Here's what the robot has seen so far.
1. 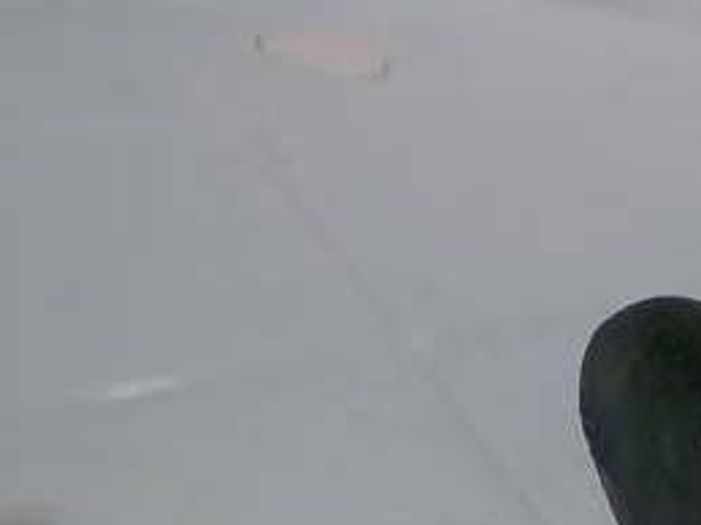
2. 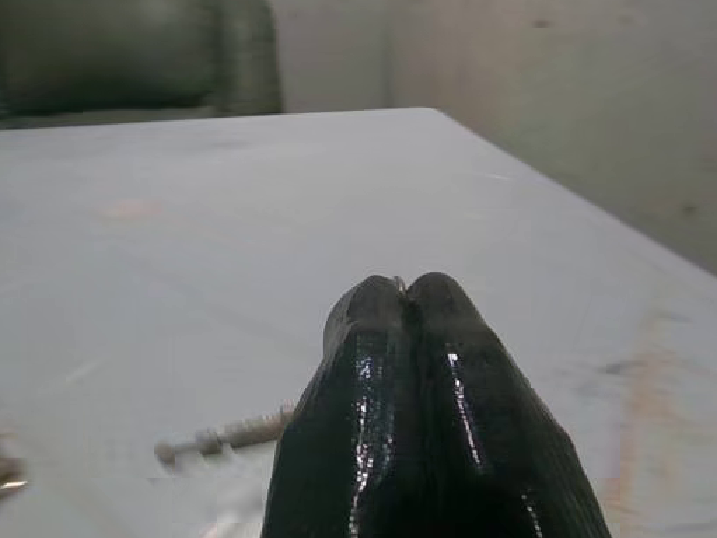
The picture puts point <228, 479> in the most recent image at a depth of 8.1 inches.
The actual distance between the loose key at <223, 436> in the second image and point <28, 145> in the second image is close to 32.8 inches.
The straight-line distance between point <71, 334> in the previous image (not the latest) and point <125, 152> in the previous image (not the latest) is 3.6 inches.
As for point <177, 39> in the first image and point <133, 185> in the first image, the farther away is point <177, 39> in the first image.
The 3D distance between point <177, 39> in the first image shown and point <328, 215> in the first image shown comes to 5.1 inches.
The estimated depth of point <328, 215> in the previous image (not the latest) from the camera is 11.7 inches.
